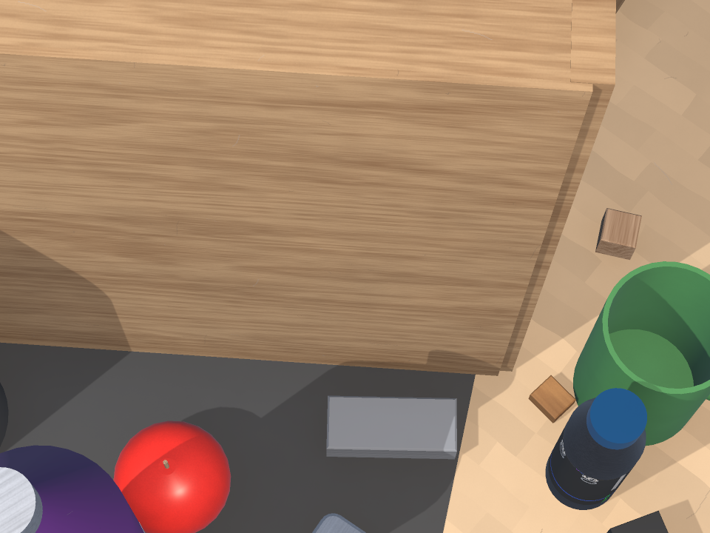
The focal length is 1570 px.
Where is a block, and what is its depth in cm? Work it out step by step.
Pixel: (552, 399)
Opposite edges: (539, 386), (564, 411)
Apparent span = √((564 - 539)² + (411 - 386)²) = 35 px
True span ≈ 2.1 cm
Depth = focal length × true span / apparent span = 1570 × 2.1 / 35 = 94.2 cm
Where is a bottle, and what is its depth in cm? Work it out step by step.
Pixel: (597, 449)
Opposite edges: (564, 429), (632, 467)
Apparent span = √((632 - 564)² + (467 - 429)²) = 78 px
True span ≈ 4.2 cm
Depth = focal length × true span / apparent span = 1570 × 4.2 / 78 = 84.5 cm
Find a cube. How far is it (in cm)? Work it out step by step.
Pixel: (618, 234)
Opposite edges: (613, 255), (623, 212)
Apparent span = √((623 - 613)² + (255 - 212)²) = 44 px
True span ≈ 2.8 cm
Depth = focal length × true span / apparent span = 1570 × 2.8 / 44 = 99.9 cm
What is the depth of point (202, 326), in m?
0.915
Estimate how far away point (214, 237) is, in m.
0.781
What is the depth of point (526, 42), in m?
0.618
